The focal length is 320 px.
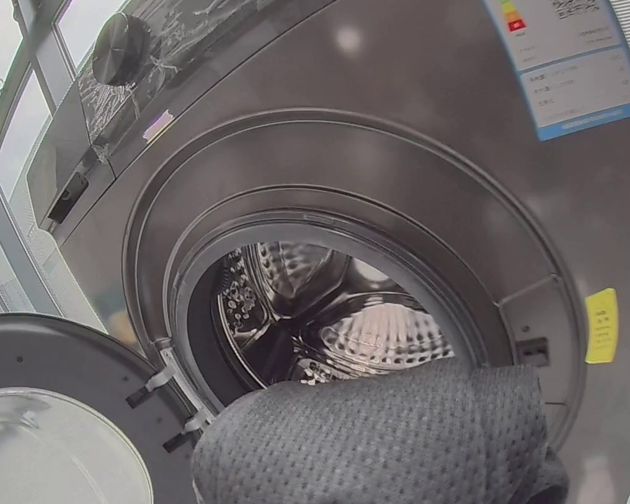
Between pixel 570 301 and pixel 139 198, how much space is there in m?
0.344

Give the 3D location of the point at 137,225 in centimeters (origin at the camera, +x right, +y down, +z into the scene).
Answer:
(-17.2, -3.0, 29.2)

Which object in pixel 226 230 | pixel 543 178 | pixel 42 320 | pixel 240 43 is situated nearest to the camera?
pixel 543 178

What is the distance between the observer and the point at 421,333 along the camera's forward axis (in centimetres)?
54.7

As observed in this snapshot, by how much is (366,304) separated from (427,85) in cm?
44.5

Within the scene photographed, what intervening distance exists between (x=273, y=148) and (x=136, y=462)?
39.2 centimetres

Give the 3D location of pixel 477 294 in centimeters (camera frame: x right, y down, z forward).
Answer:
(10.8, 2.5, 20.0)

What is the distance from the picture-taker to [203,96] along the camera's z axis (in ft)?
0.695

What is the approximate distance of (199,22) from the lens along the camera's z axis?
0.604 ft

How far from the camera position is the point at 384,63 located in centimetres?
16.7

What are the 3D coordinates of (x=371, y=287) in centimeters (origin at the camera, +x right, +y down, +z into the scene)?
(9.8, 6.1, 55.4)

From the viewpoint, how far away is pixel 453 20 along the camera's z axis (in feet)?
0.476

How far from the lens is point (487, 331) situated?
20.4 cm

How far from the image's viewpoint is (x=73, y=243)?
35.0 centimetres

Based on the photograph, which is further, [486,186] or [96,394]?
[96,394]

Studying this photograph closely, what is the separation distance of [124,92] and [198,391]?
0.340 metres

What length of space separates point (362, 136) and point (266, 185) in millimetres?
78

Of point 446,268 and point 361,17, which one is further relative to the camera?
point 446,268

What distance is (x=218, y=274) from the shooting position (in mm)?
343

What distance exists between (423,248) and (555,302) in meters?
0.092

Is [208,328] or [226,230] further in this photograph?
[208,328]

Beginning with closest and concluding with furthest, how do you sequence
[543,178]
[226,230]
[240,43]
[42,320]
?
1. [543,178]
2. [240,43]
3. [226,230]
4. [42,320]

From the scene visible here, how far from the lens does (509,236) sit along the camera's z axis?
0.578 ft
